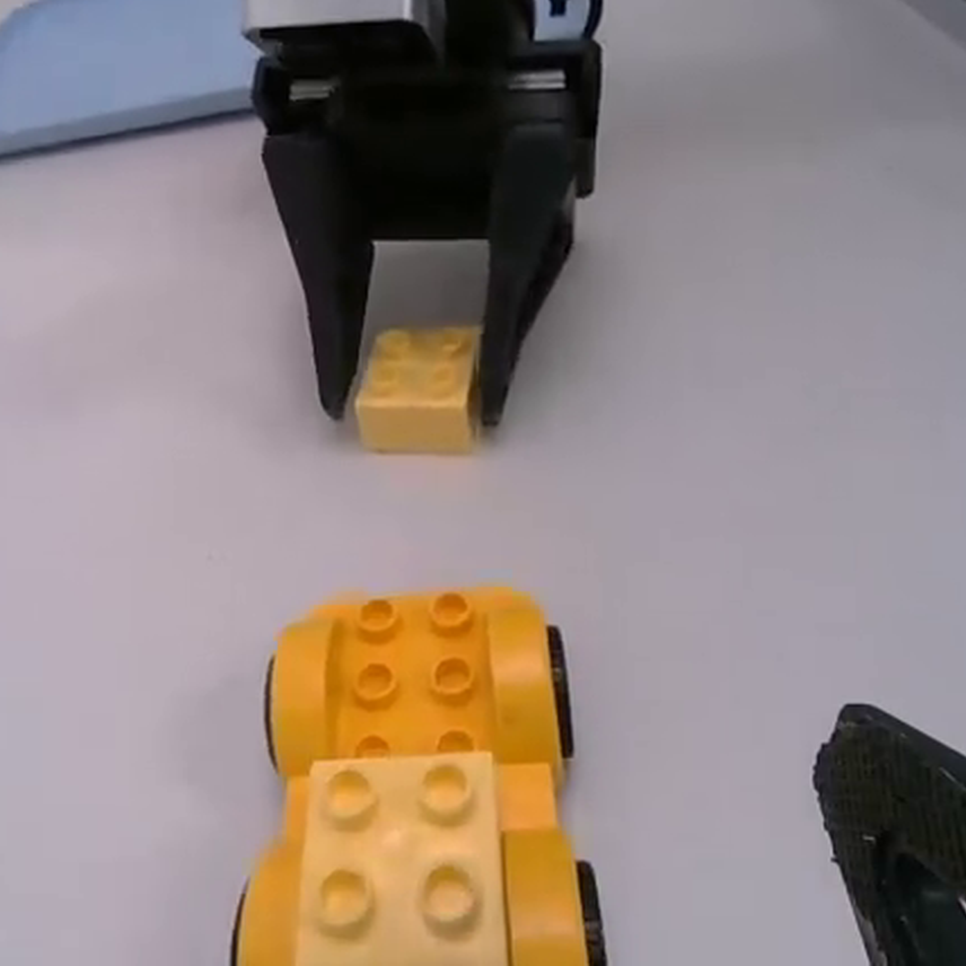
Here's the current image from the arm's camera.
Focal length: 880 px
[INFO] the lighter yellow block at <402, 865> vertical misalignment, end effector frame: down: 4.9 cm
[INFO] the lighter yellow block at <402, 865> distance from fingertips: 5.4 cm
